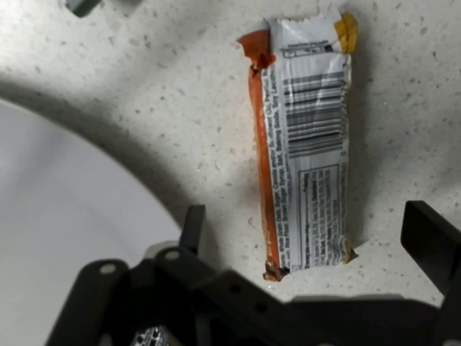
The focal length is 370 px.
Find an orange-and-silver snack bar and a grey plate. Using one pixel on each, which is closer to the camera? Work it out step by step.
Orange-and-silver snack bar: pixel (305, 150), depth ≈ 14.9 cm
Grey plate: pixel (37, 215), depth ≈ 17.8 cm
Depths: 14.9 < 17.8
Closer: orange-and-silver snack bar
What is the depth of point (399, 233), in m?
0.199
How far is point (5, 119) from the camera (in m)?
0.151
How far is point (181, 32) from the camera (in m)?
0.153
